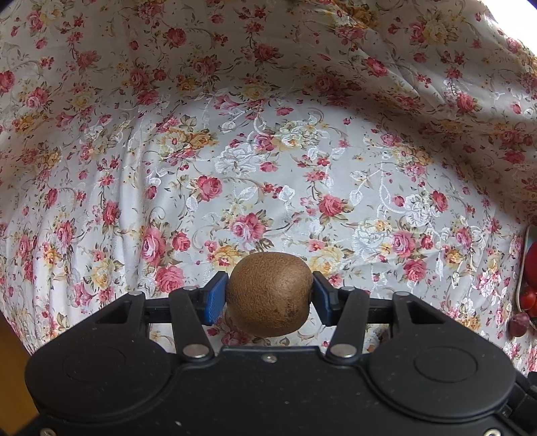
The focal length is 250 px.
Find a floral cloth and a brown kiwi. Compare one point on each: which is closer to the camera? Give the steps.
Floral cloth: pixel (172, 140), depth ≈ 23.5 cm
Brown kiwi: pixel (267, 291), depth ≈ 12.0 cm
Depths: 12.0 < 23.5
Closer to the camera: brown kiwi
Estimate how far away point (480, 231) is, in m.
0.227
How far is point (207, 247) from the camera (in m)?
0.207
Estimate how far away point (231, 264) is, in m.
0.204
